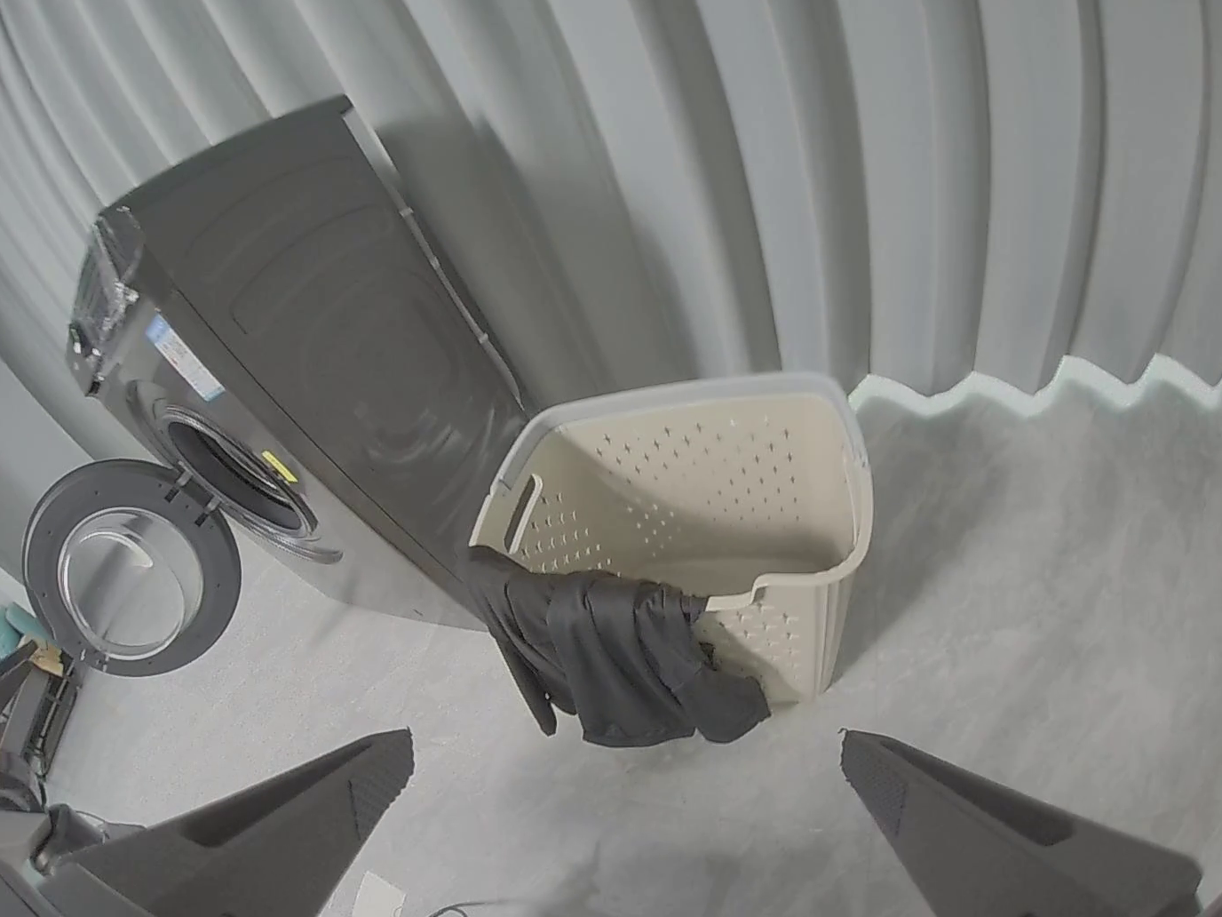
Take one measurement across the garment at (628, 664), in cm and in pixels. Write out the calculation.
Physical size ≈ 30.2 cm
Edges: (490, 635), (765, 694)
Size in pixels = √((765 − 490)² + (694 − 635)²) = 281 px
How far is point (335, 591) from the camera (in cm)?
95.8
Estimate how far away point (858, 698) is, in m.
0.54
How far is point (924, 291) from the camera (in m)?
0.64
